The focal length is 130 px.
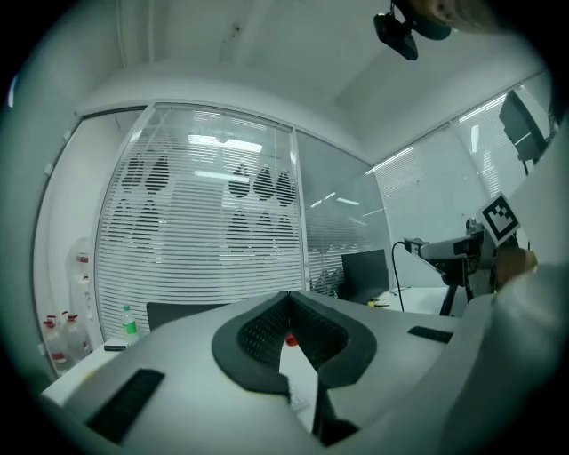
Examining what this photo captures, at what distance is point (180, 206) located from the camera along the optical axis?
2.009 feet

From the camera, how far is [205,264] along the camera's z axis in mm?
613

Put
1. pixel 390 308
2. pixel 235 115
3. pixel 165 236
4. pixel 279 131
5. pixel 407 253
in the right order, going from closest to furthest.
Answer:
pixel 165 236 < pixel 390 308 < pixel 235 115 < pixel 279 131 < pixel 407 253

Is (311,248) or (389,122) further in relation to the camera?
(389,122)

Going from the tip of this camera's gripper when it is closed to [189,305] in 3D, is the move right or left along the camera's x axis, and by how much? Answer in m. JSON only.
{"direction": "left", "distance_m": 0.437}

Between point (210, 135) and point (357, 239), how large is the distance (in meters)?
1.44

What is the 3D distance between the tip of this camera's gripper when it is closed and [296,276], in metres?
0.74

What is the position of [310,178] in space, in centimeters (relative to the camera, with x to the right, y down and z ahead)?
(20.3, -39.5, 103.0)

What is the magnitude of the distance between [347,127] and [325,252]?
188.4cm

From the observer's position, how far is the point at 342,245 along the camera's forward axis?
1024mm

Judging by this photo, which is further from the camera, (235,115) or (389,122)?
(389,122)

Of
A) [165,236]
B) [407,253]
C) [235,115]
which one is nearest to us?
[165,236]

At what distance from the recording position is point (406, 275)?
1139 millimetres

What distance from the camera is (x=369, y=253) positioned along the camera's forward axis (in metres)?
0.90

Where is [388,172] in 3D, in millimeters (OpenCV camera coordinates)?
(1322, -703, 1411)

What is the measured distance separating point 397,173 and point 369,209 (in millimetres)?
658

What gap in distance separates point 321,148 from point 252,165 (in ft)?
2.50

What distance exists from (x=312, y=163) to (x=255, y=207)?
0.66 meters

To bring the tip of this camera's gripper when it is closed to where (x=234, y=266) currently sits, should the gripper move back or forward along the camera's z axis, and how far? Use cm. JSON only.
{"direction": "forward", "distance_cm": 56.4}

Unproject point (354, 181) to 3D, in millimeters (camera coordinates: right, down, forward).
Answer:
(734, -487, 1299)

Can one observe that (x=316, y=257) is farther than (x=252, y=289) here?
Yes

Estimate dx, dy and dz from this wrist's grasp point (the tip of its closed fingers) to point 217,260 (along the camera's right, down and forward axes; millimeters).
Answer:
(-361, 122, 533)

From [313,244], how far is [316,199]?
352mm

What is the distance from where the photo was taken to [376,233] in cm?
128.7

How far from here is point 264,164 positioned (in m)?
0.89

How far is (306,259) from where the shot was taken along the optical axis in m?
0.81

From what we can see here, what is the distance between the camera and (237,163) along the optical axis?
809mm
